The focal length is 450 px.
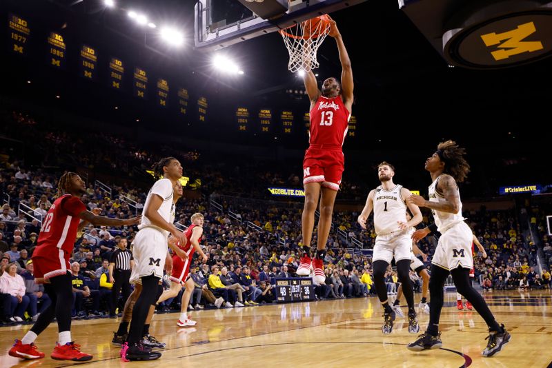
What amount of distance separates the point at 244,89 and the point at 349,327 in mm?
24262

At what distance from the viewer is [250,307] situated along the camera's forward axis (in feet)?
45.6

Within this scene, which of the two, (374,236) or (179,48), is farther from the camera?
(374,236)

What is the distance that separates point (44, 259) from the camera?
197 inches

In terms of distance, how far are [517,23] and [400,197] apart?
271 centimetres

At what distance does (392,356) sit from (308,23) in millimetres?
4104

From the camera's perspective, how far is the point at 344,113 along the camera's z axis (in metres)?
5.15

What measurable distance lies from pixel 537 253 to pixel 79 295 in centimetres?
2602

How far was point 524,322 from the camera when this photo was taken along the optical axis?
7.45m

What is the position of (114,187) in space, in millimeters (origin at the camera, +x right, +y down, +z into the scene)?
(-7634, 147, 21188)

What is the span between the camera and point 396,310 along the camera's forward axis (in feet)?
27.1

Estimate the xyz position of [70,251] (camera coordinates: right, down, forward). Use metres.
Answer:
(-2.42, 0.80, 5.27)

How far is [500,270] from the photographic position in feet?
75.9

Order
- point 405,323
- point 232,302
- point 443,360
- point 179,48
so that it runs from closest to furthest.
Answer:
point 443,360 < point 405,323 < point 232,302 < point 179,48

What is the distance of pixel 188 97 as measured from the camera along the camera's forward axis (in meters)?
27.8

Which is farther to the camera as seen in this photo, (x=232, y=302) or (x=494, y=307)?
(x=232, y=302)

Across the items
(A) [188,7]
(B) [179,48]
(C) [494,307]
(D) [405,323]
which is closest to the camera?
(D) [405,323]

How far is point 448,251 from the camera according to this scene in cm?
508

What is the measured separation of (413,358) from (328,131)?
101 inches

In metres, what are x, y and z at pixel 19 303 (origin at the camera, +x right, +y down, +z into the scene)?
(-5.26, 2.46, 9.18)

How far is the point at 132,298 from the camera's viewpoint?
6.00m

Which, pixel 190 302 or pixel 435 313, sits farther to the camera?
pixel 190 302

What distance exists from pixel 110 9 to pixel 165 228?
17761 mm
